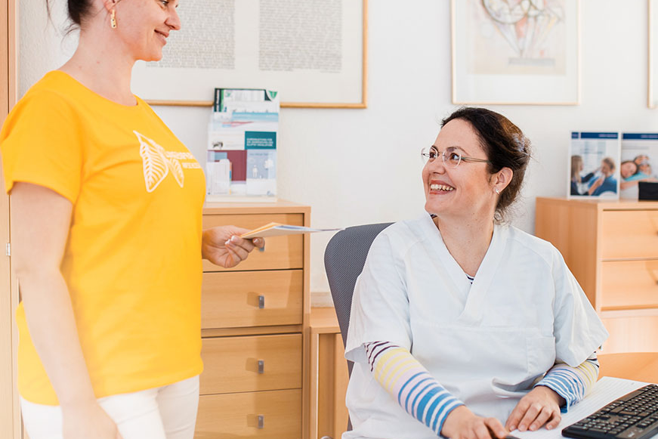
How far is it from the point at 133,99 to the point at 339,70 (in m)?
1.47

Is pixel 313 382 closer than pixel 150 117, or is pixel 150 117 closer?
pixel 150 117

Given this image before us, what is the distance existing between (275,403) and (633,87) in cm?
203

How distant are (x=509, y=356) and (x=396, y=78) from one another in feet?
5.23

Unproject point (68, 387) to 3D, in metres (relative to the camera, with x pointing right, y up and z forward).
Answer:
(-0.41, -0.27, 1.20)

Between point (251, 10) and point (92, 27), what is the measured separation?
1432mm

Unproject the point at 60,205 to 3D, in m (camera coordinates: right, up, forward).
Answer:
(-0.43, 0.02, 1.21)

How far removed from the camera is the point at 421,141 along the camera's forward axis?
9.65 ft

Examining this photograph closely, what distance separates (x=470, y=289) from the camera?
1606mm

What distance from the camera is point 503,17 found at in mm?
2978

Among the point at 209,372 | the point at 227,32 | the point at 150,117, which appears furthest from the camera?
the point at 227,32

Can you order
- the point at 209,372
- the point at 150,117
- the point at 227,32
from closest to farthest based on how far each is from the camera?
the point at 150,117, the point at 209,372, the point at 227,32

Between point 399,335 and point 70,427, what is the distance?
26.3 inches

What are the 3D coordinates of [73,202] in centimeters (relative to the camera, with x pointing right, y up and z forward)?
(-42, 3, 124)

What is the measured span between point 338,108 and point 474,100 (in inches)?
22.5

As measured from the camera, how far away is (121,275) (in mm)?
1304

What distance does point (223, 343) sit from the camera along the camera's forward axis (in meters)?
2.35

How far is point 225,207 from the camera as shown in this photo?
91.8 inches

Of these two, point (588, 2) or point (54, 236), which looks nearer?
point (54, 236)

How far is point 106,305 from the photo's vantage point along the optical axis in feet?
4.25

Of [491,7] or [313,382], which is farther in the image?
[491,7]

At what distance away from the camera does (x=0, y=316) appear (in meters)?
2.26

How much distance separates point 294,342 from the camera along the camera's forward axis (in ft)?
7.86
